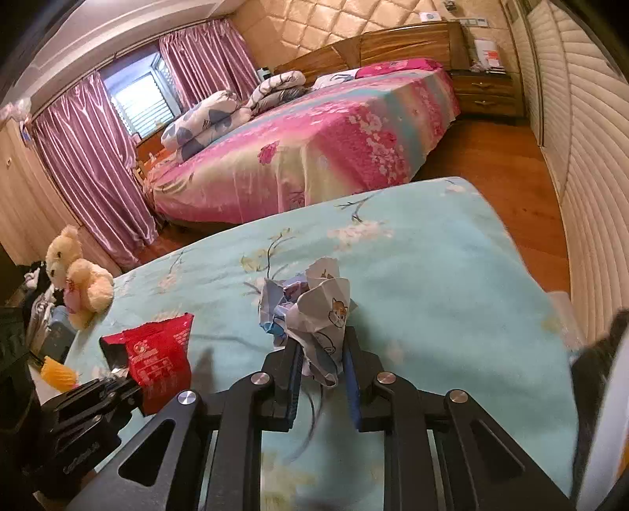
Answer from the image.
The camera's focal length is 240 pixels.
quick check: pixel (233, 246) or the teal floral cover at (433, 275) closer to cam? teal floral cover at (433, 275)
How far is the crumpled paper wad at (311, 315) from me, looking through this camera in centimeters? 10.5
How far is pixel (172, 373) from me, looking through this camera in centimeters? 13.0
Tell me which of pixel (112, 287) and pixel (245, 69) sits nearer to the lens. pixel (112, 287)
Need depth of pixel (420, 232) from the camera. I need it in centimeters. 17.7
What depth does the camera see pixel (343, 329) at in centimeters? 10.9
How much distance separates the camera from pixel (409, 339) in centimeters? 12.7
